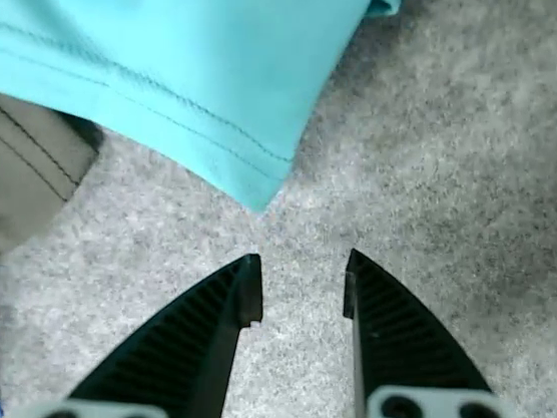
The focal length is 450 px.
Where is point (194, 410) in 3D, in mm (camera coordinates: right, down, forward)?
(-14, 35, 80)

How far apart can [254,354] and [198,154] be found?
8.7cm

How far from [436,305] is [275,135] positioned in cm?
9.1

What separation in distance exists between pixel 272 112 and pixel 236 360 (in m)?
0.103

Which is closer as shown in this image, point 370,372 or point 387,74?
point 370,372

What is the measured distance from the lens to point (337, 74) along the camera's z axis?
135 mm

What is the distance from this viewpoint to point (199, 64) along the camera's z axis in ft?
0.392

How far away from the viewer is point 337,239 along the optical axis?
0.516 ft

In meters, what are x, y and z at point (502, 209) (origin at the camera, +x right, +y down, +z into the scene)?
(0.074, 0.000, 0.152)

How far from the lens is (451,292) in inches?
6.50

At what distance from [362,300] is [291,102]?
0.176ft

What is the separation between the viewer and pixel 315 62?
0.113 meters

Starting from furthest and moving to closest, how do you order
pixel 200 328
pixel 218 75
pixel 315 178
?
1. pixel 315 178
2. pixel 218 75
3. pixel 200 328

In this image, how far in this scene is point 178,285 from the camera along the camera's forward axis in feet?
0.545

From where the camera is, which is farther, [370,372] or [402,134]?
[402,134]

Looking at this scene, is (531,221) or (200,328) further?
(531,221)

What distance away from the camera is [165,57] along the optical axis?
0.121m

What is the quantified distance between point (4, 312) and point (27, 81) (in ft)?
0.305

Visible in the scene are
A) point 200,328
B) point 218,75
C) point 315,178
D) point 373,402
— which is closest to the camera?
point 373,402

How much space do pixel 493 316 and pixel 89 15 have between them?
16.4 cm

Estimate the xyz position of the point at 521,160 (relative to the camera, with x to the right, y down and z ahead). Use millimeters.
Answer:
(77, -15, 145)

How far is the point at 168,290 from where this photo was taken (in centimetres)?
16.7

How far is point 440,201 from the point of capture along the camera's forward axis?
151 mm
